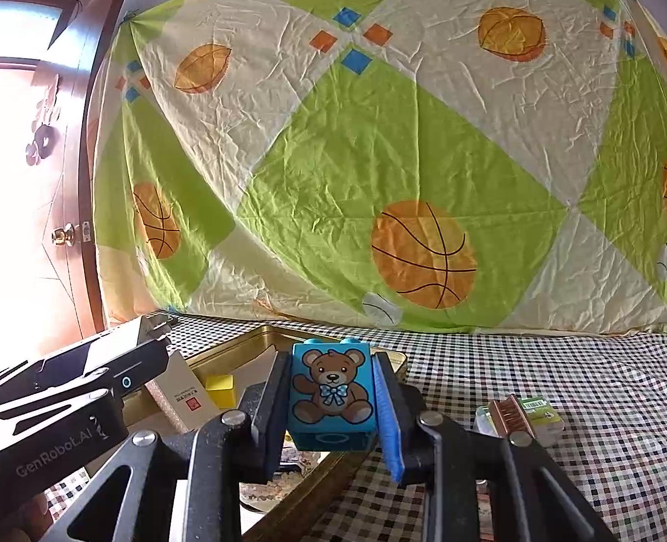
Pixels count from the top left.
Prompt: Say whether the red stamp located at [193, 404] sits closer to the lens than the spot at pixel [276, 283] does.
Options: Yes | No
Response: Yes

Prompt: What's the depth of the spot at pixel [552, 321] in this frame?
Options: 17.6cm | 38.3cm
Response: 38.3cm

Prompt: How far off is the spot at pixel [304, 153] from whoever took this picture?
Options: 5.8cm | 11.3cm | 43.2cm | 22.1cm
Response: 43.2cm

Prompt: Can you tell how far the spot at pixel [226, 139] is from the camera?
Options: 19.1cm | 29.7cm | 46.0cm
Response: 46.0cm

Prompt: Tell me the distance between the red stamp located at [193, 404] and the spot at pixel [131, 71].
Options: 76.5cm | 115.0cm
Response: 76.5cm

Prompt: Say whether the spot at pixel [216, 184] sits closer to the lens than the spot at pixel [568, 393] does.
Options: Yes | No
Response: No

